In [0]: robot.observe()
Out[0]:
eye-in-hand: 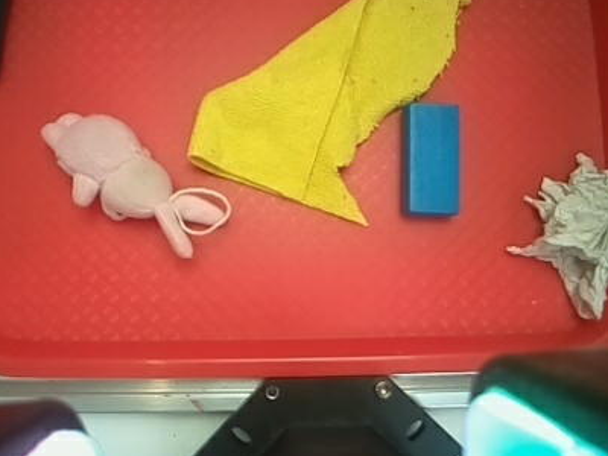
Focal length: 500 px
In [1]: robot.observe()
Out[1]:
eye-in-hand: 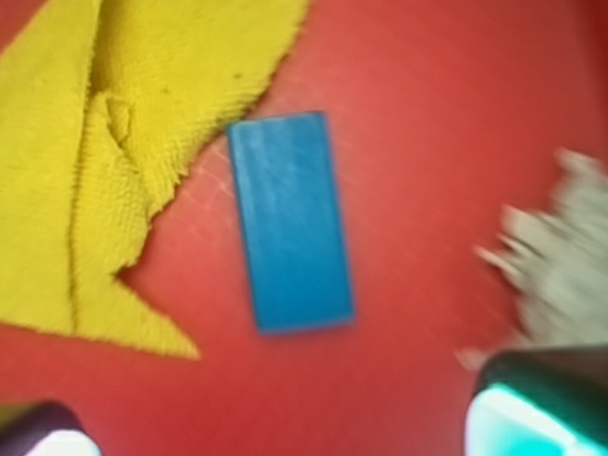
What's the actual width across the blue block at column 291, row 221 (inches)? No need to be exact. 1 in
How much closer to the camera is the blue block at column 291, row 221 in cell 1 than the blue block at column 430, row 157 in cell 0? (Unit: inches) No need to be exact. 5 in
